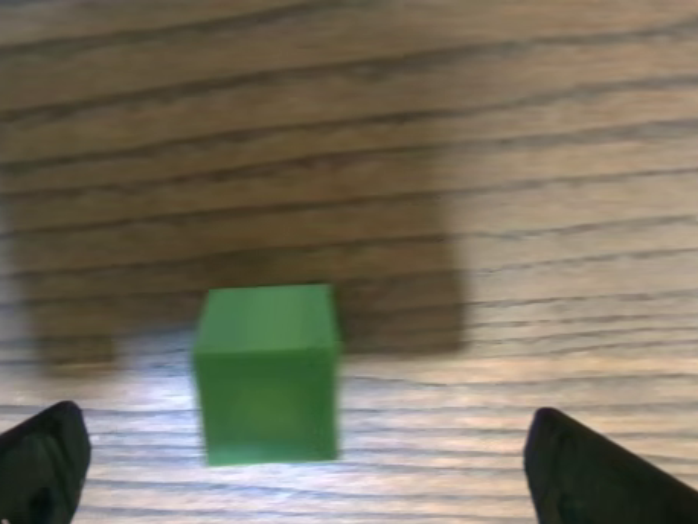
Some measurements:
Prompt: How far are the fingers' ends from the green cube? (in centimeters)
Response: 1.8

